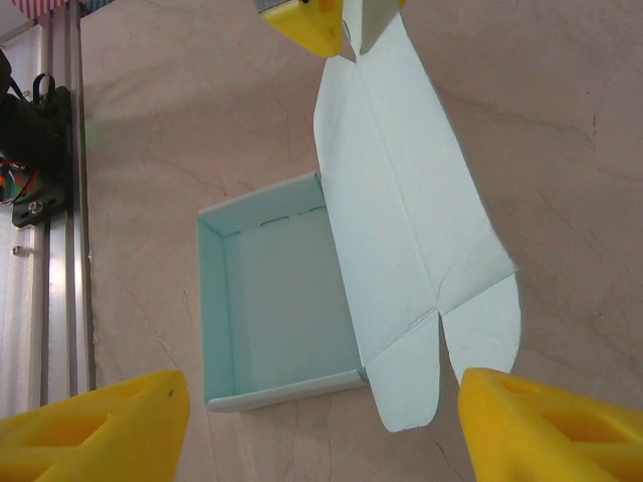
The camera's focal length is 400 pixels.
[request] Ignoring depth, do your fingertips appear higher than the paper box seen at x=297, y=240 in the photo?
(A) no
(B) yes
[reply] A
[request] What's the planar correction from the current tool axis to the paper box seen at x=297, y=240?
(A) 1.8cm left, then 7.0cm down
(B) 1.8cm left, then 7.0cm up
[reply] A
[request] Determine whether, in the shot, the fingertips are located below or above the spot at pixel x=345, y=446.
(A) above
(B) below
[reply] A
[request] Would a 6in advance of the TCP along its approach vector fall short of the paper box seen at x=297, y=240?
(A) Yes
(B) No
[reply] A
